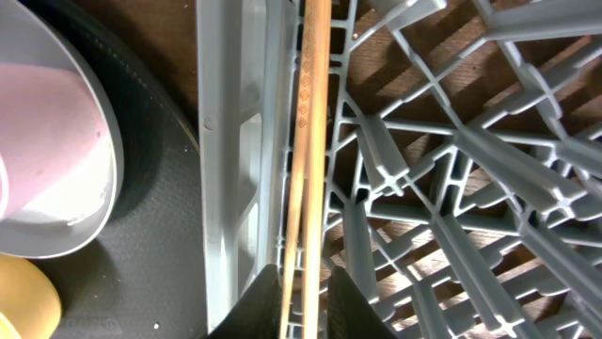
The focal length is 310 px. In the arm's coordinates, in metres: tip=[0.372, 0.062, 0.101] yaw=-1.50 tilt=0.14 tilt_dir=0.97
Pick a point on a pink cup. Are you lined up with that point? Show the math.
Pink cup: at (53, 130)
Going straight down, the gripper lands at: (316, 167)
Offset right in the image: about -0.124 m
Offset up in the image: about 0.033 m
Image right, in the arm's axes = (cos(yaw), sin(yaw)) = (cos(-1.50), sin(-1.50)) = (0.071, -0.997)
Image up, in the arm's axes = (-sin(yaw), cos(yaw)) = (0.997, 0.071)
Move = offset right * image right + offset up * image up = -0.124 * (0.071, -0.997) + 0.033 * (0.997, 0.071) = (0.024, 0.126) m
Target = tip + move = (0.372, 0.062) + (0.024, 0.126) = (0.396, 0.188) m
Distance to move = sqrt(0.024^2 + 0.126^2) = 0.128 m
Lined up (within 0.02 m)? 0.128 >= 0.02, so no
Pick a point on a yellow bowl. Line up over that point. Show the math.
Yellow bowl: at (30, 302)
Going straight down, the gripper lands at: (316, 167)
Offset right in the image: about -0.219 m
Offset up in the image: about -0.113 m
Image right, in the arm's axes = (cos(yaw), sin(yaw)) = (cos(-1.50), sin(-1.50)) = (0.071, -0.997)
Image up, in the arm's axes = (-sin(yaw), cos(yaw)) = (0.997, 0.071)
Move = offset right * image right + offset up * image up = -0.219 * (0.071, -0.997) + (-0.113) * (0.997, 0.071) = (-0.128, 0.210) m
Target = tip + move = (0.372, 0.062) + (-0.128, 0.210) = (0.244, 0.272) m
Distance to move = sqrt((-0.128)^2 + 0.210^2) = 0.246 m
Lined up already (within 0.02 m)? 0.246 >= 0.02, so no
